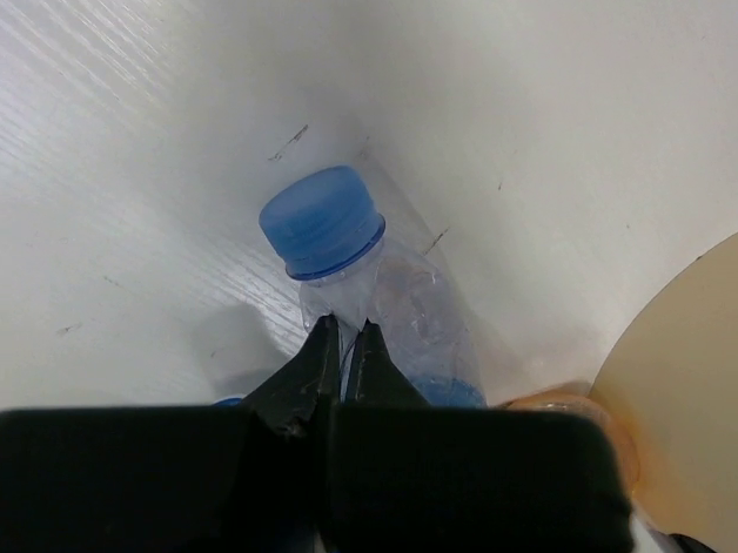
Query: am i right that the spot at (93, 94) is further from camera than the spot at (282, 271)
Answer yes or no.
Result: No.
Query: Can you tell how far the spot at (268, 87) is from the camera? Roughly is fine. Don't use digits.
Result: Five inches.
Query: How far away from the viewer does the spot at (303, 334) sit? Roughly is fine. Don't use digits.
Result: Seven inches.
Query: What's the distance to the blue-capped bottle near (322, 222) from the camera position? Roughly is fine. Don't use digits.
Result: Six inches.
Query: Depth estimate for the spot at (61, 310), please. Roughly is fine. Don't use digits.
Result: Six inches.
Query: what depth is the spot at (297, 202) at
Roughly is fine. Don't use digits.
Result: Six inches.
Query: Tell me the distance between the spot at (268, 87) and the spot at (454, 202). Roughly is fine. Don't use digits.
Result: Three inches.
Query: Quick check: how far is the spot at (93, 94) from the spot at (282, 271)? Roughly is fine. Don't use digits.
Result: Three inches.
